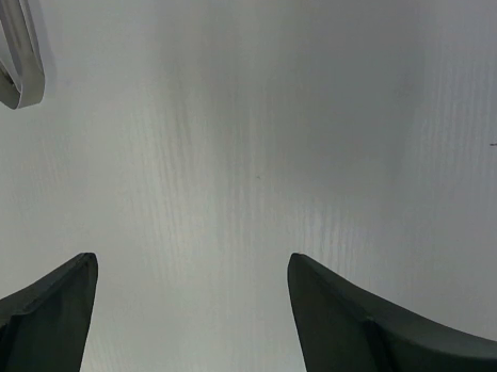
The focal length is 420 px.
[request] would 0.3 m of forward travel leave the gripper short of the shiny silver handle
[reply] no
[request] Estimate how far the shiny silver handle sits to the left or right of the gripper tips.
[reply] left: 0.10 m
